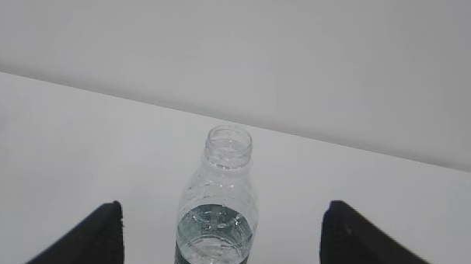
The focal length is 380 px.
In a straight line, how far is the bottle at (216, 234) from the fingertips, in inches? Round it.

6 inches

